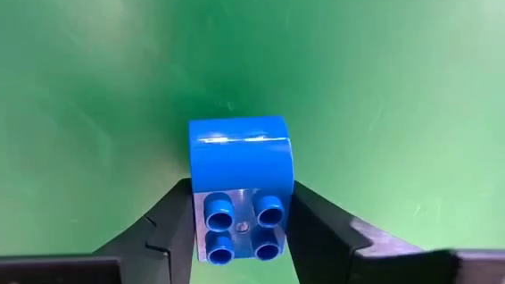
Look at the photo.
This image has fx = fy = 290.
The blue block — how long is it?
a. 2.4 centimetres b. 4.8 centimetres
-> b.
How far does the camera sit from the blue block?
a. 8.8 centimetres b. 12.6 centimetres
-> a.
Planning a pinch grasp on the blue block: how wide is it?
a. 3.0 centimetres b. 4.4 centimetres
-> a.
